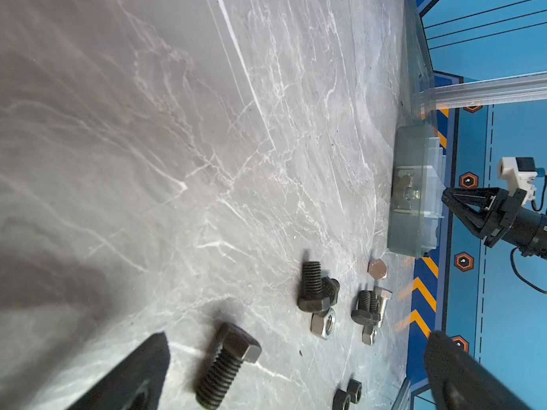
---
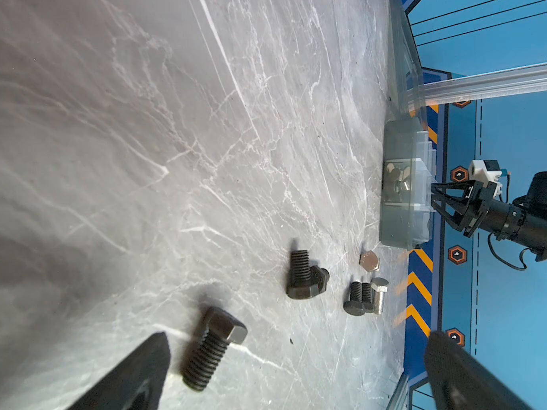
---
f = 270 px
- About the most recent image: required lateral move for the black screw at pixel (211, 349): left
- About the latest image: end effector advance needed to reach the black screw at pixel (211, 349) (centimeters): 3
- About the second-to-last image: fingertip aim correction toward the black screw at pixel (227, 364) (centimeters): left 3 and down 4
